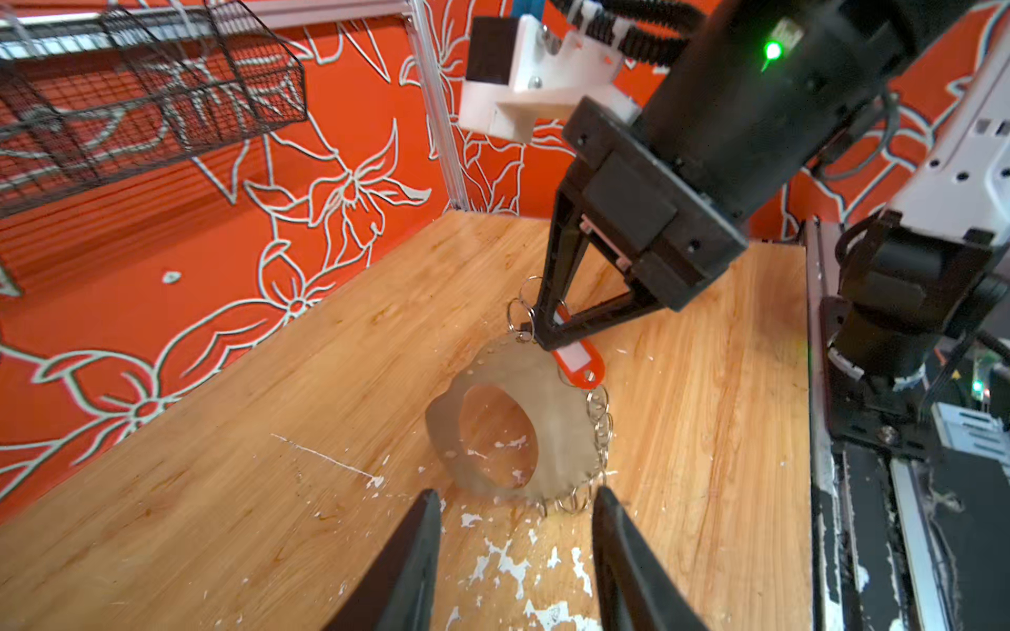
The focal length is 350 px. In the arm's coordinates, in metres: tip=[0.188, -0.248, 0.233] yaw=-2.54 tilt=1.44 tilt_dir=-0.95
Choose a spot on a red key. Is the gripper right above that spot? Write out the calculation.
Red key: at (576, 363)
Spot straight below the gripper: below the picture
Offset right in the picture: about 0.028 m
Offset up in the picture: about 0.089 m
Picture right, in the arm's axes = (cos(yaw), sin(yaw)) = (cos(-2.54), sin(-2.54)) = (-0.824, -0.566)
Picture up, in the arm's axes = (-sin(yaw), cos(yaw)) = (0.566, -0.824)
Move = offset right * picture right + offset up * picture up = 0.028 * (-0.824, -0.566) + 0.089 * (0.566, -0.824) = (0.027, -0.089) m
Target = tip + move = (0.188, -0.248) + (0.027, -0.089) = (0.215, -0.337) m
Distance to move = sqrt(0.027^2 + (-0.089)^2) = 0.093 m
Lined up (within 0.02 m)? 0.093 >= 0.02, so no
